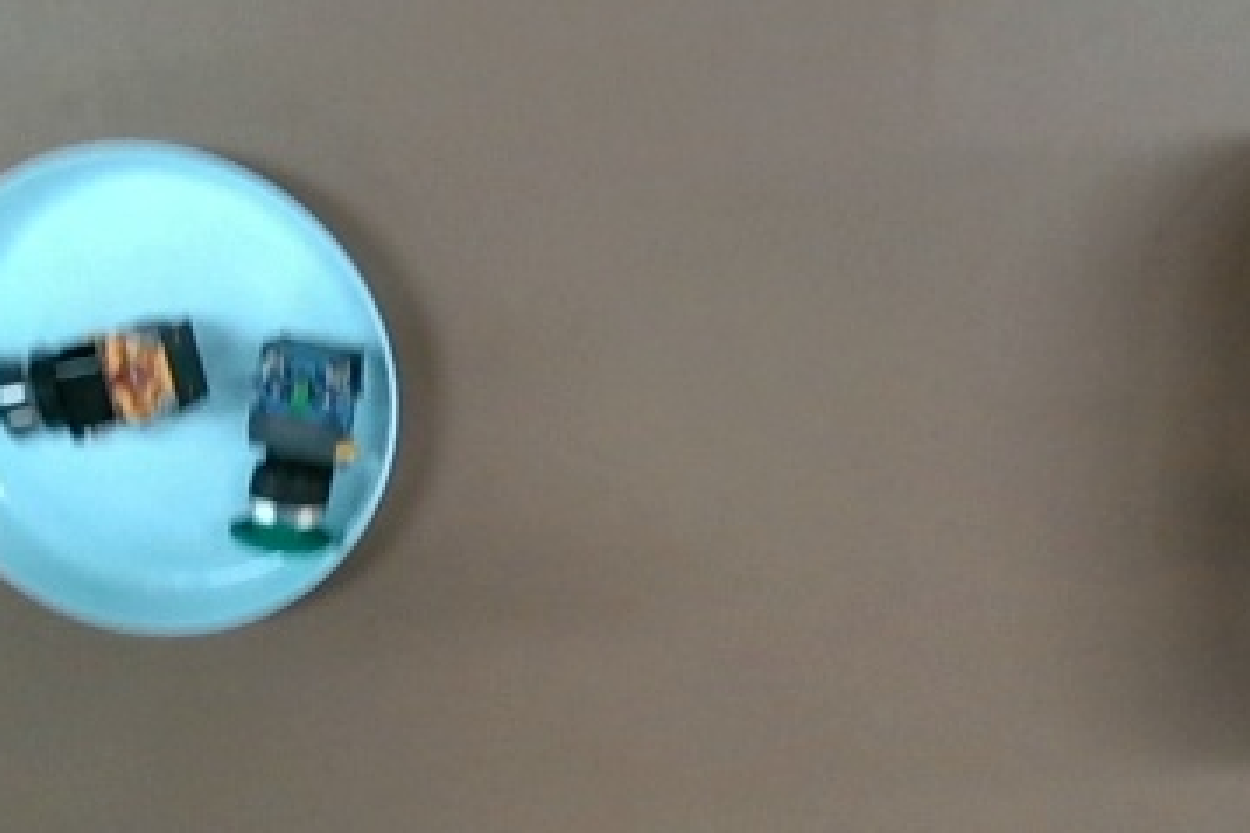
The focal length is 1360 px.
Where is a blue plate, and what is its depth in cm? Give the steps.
Location: (99, 236)
Endpoints: (148, 145), (148, 635)
Size in pixels = 635 − 145 = 490 px
Real size ≈ 18.8 cm
Depth = focal length × real size ÷ size in pixels = 1360 × 18.8 ÷ 490 = 52.2 cm
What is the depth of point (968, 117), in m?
0.502
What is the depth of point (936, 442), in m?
0.527
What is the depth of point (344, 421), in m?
0.495
